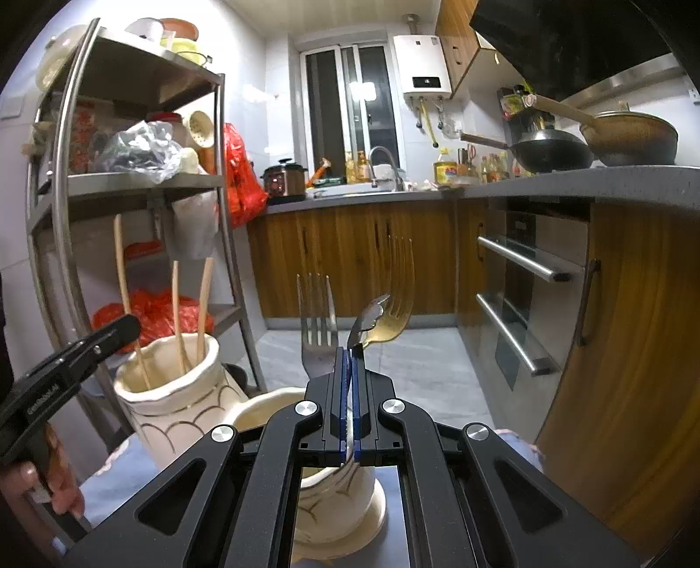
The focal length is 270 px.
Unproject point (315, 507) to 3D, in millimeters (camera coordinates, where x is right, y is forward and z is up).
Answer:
(-18, 101, -109)

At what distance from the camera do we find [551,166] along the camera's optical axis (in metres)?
0.673

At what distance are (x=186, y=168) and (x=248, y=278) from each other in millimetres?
1034

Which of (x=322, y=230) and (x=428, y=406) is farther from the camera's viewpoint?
(x=322, y=230)

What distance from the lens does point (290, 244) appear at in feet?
4.910

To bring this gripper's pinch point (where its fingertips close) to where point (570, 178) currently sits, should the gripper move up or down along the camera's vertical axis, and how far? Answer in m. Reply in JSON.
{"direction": "up", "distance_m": 0.216}

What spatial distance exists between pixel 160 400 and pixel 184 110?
4.270 ft

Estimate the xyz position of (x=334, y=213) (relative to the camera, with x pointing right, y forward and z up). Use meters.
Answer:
(-0.086, 1.406, 0.407)

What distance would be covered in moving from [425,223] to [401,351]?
677 millimetres

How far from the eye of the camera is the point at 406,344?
1405 millimetres

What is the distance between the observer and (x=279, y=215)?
1452 millimetres

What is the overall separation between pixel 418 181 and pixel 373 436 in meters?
1.925

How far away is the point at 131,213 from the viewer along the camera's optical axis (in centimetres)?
68.2

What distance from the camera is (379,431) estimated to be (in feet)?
0.243

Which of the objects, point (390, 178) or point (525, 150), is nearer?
point (525, 150)

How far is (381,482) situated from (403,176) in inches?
72.76

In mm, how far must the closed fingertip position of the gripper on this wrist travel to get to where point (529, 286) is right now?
610

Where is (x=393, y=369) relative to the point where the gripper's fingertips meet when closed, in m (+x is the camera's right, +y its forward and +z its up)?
(0.199, 1.080, -0.339)

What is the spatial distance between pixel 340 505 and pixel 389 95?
2334mm

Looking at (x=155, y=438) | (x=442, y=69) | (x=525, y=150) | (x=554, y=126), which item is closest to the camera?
(x=155, y=438)

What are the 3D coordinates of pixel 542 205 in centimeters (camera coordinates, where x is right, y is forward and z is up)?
(44.7, 49.1, 19.5)

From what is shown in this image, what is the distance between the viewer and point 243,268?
1.483 m

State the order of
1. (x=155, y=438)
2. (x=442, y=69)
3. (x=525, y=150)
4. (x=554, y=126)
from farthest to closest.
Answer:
1. (x=442, y=69)
2. (x=554, y=126)
3. (x=525, y=150)
4. (x=155, y=438)

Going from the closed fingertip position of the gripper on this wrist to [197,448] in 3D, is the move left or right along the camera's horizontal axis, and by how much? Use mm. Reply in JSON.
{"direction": "left", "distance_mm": 44}

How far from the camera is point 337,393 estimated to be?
0.297 feet

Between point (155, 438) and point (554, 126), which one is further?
point (554, 126)

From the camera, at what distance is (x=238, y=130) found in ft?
4.480
